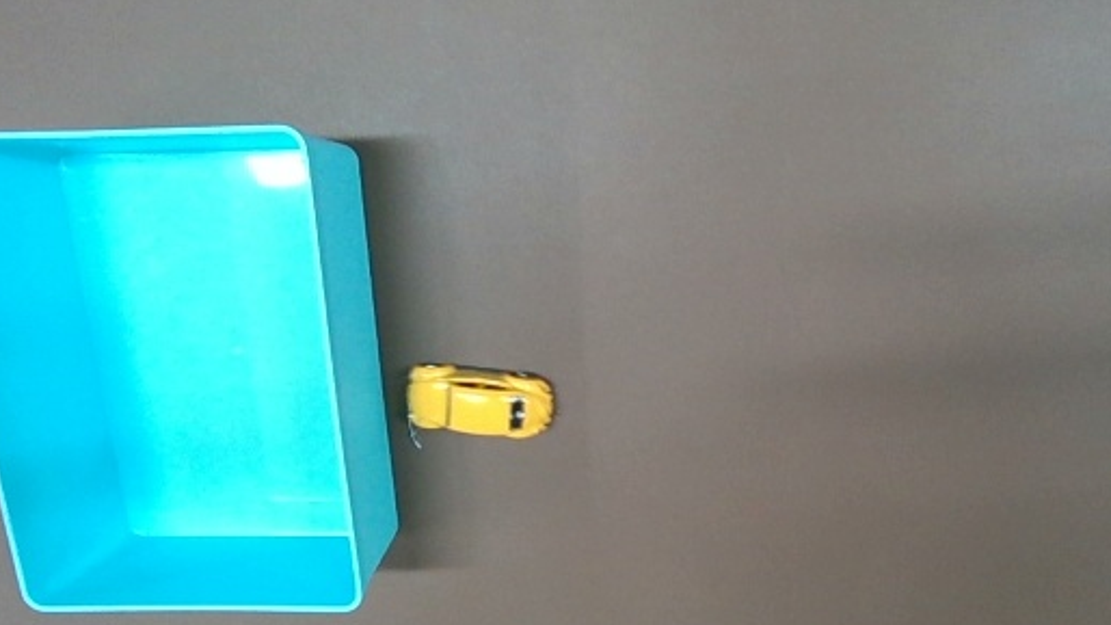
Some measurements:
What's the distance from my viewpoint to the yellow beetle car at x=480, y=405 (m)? approx. 0.611 m
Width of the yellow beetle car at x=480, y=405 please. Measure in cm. approx. 4.9 cm
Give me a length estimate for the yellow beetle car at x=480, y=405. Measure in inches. approx. 4.2 in
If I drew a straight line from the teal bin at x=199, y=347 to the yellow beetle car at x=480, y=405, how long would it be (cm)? approx. 22.6 cm
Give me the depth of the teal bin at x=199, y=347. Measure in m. approx. 0.634 m
